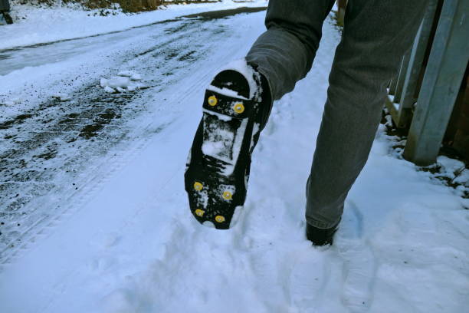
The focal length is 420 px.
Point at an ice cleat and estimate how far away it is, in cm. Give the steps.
Position in the image: (226, 145)
Endpoints: (206, 225), (244, 62)
Apparent span = sqrt((244 - 206)^2 + (225 - 62)^2) = 167 px
True span: about 28.0 cm
Distance from the camera = focal length * true span / apparent span = 420 * 28.0 / 167 = 70.4 cm
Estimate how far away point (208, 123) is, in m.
0.70
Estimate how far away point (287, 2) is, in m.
0.76
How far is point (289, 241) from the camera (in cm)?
93.0
